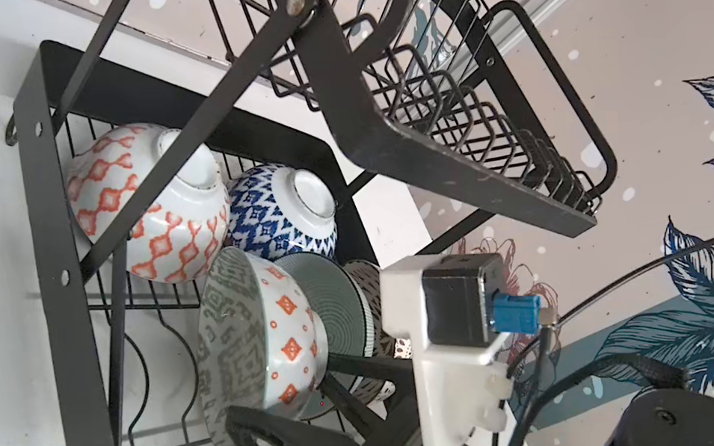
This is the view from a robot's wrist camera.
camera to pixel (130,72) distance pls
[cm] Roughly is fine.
36 centimetres
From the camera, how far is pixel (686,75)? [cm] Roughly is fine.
66 centimetres
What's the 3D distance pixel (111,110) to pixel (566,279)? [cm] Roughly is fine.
61 centimetres
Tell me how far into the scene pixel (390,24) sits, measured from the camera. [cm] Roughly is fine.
16 centimetres
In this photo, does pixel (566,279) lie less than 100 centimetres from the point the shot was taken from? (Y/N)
Y
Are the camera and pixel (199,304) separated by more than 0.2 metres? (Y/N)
Y
